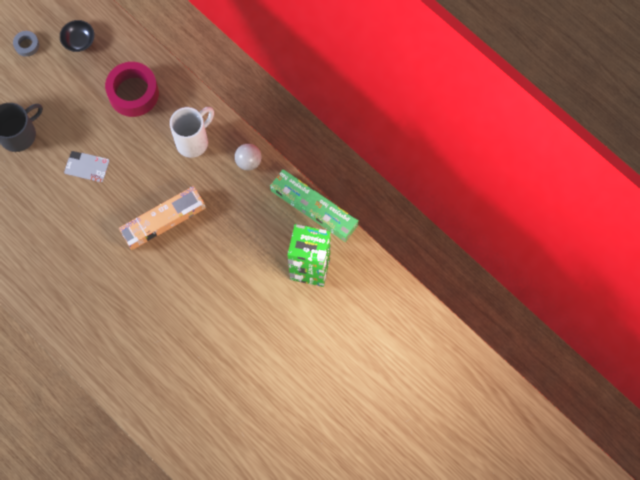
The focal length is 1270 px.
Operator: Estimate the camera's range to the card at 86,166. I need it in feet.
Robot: around 9.0 ft
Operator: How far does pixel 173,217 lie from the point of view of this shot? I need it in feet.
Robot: around 8.8 ft
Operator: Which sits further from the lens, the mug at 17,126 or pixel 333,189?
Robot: pixel 333,189
